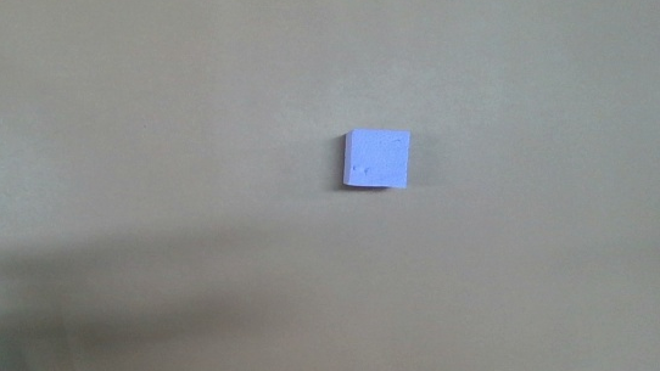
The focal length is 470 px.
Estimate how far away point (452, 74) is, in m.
0.538
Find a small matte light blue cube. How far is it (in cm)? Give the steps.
Pixel: (376, 151)
Edge pixels: (344, 156), (406, 159)
Apparent span = √((406 - 344)² + (159 - 156)²) = 62 px
Actual span ≈ 6.5 cm
Depth = focal length × actual span / apparent span = 470 × 6.5 / 62 = 49.3 cm
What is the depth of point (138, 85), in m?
0.551
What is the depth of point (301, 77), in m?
0.544
